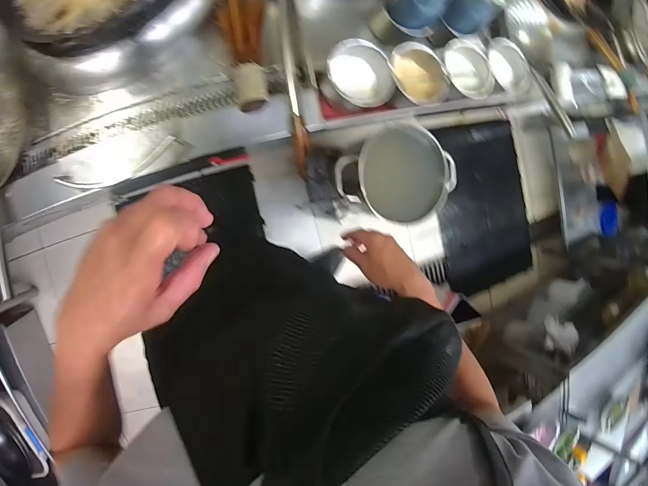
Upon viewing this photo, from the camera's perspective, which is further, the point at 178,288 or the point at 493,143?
the point at 493,143

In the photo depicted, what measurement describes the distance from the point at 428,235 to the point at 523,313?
68.4cm

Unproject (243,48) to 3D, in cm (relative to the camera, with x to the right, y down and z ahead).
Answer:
(-15.6, -34.6, 56.0)

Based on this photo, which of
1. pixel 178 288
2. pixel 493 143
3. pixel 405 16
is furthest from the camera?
pixel 493 143

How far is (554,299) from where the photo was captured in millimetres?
1588

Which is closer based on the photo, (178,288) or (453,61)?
(178,288)

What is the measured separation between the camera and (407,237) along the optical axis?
5.418 feet

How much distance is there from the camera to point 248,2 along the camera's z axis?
0.56 meters

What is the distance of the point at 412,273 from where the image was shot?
501 millimetres

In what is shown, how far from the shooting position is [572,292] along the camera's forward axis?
5.173 ft

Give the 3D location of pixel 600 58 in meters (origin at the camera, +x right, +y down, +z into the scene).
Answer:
(1.032, -0.698, 0.893)

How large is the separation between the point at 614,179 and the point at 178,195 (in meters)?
2.01

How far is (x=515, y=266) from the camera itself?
5.805 ft

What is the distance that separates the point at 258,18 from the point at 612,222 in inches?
80.21

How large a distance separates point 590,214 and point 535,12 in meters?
1.31

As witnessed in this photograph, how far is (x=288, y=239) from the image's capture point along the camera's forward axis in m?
1.48

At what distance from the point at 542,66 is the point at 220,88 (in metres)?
0.83

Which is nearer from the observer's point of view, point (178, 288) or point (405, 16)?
point (178, 288)

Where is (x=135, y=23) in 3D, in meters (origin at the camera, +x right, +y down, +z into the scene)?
(-0.378, -0.404, 0.509)

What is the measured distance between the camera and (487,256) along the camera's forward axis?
1.74 metres

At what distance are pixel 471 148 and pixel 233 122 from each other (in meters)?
1.42

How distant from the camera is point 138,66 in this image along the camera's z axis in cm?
60.1

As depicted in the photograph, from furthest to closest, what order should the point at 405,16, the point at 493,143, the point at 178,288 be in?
the point at 493,143
the point at 405,16
the point at 178,288
